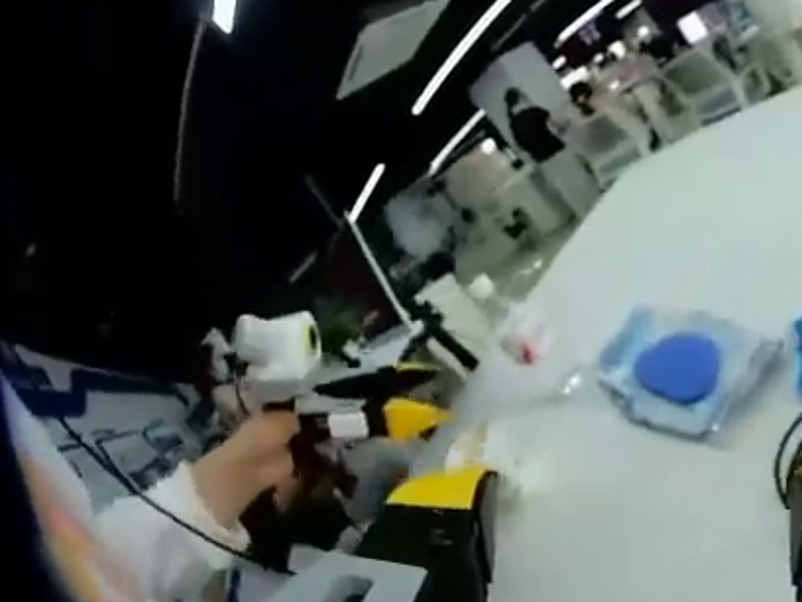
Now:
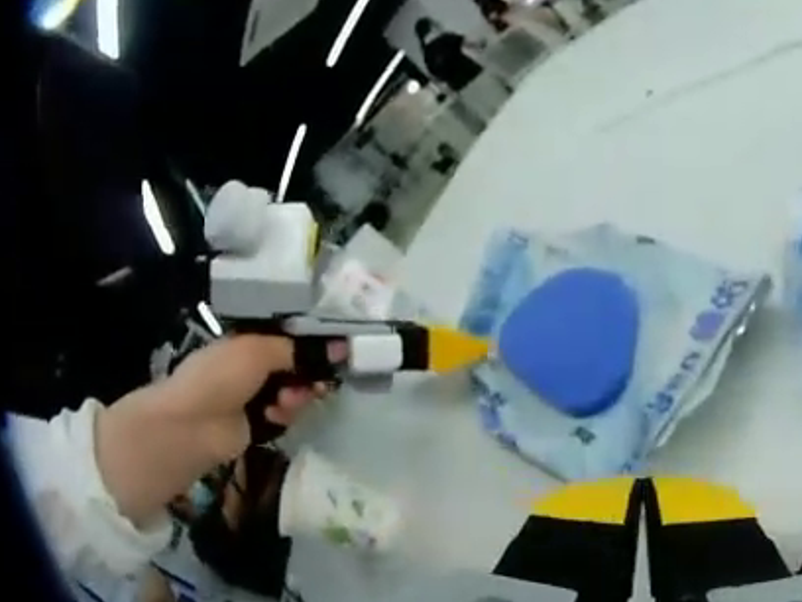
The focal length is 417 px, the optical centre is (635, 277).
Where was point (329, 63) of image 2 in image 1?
[414, 112]
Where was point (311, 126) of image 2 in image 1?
[389, 168]
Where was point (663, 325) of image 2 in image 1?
[732, 361]
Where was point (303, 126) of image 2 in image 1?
[381, 166]
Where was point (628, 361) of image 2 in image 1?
[714, 377]
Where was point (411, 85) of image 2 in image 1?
[487, 144]
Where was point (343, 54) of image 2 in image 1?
[428, 105]
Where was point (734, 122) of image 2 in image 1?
[779, 256]
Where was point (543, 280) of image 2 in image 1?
[661, 336]
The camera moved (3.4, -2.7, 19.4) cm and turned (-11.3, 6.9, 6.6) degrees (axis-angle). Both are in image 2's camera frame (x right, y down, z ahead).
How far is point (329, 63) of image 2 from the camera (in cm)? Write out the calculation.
Same point in image 1: (414, 112)
Lens distortion: too large to triangulate
Depth by eye ≈ 356.3 cm
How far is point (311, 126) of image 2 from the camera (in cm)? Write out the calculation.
Same point in image 1: (389, 168)
Lens distortion: too large to triangulate
Depth by eye ≈ 386.2 cm
